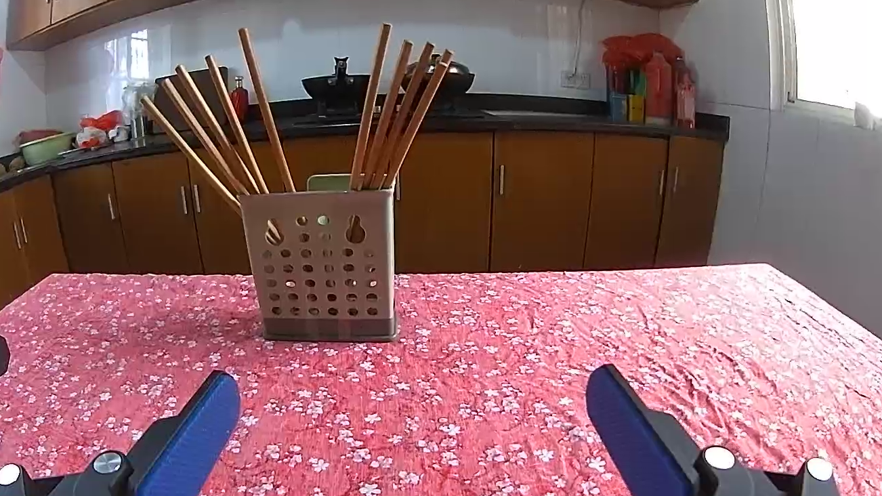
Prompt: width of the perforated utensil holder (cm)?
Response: Around 12.7cm.

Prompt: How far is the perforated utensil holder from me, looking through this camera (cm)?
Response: Around 34.7cm.

